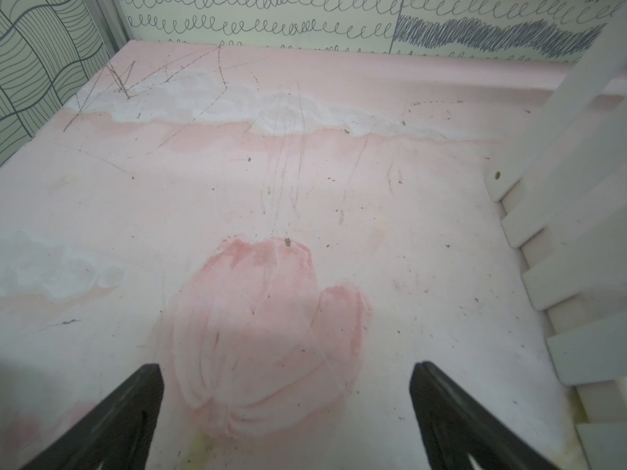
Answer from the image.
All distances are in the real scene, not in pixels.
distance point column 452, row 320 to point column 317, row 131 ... 17.9 centimeters
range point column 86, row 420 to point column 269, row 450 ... 8.3 centimeters
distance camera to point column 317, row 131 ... 24.7 centimeters
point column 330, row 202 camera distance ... 20.2 centimeters
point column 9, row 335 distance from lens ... 13.3 centimeters
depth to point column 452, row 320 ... 16.1 centimeters
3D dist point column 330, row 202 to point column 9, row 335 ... 21.1 centimeters
